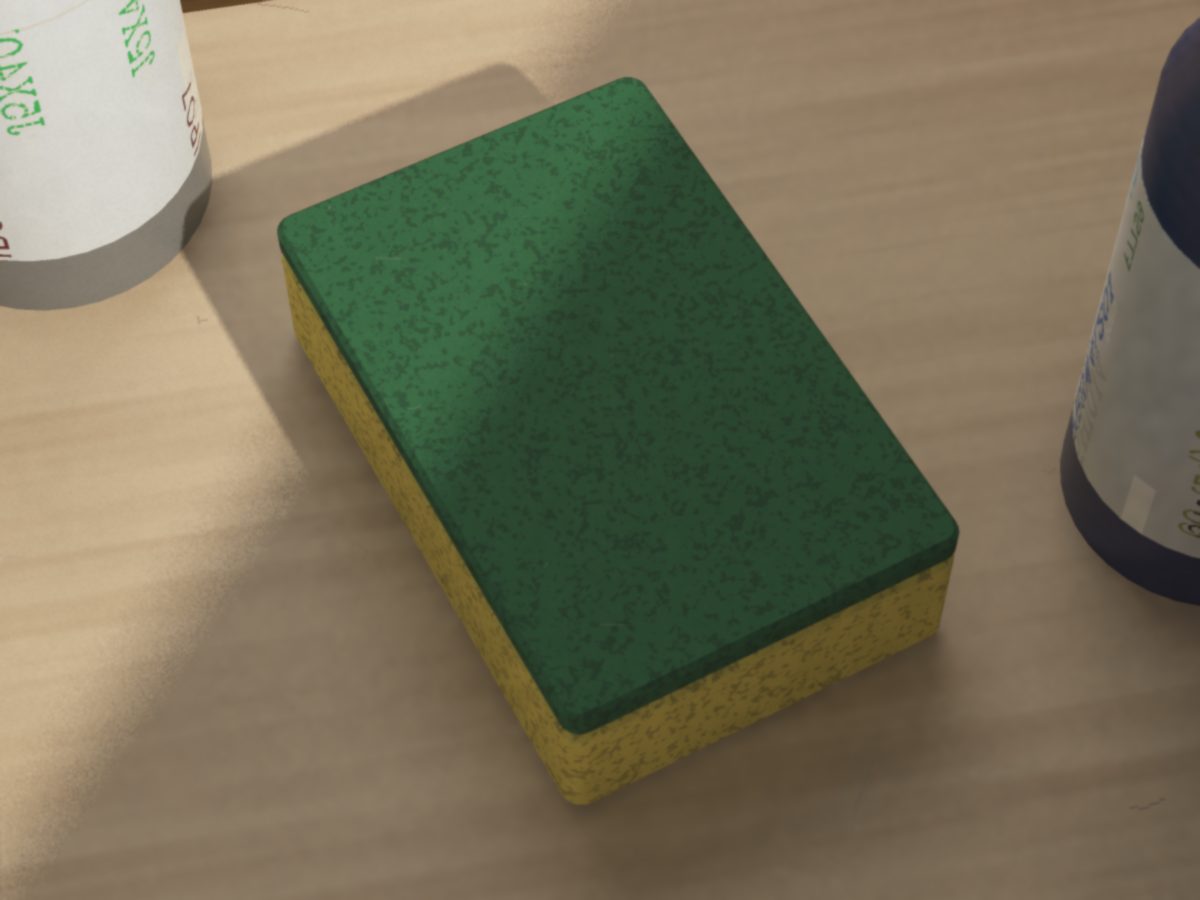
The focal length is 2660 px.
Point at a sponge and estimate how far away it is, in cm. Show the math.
Location: (615, 435)
Endpoints: (460, 144), (786, 705)
Apparent span = sqrt((786 - 460)**2 + (705 - 144)**2) = 649 px
True span ~ 11.2 cm
Distance from the camera = focal length * true span / apparent span = 2660 * 11.2 / 649 = 45.9 cm
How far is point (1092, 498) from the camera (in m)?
0.442
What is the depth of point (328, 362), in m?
0.455
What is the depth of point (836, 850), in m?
0.421
